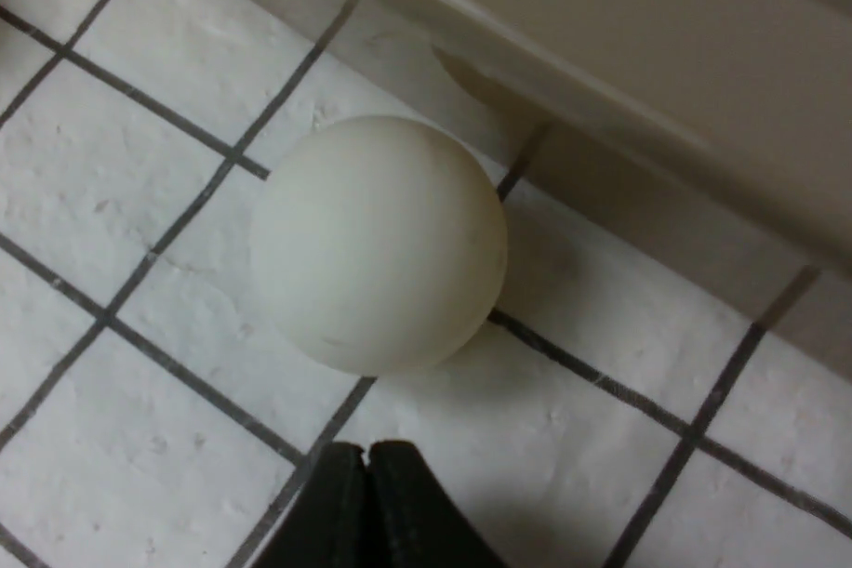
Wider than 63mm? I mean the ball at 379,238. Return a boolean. False
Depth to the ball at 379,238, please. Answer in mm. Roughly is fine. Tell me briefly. The scene depth at the ball at 379,238 is 124mm.
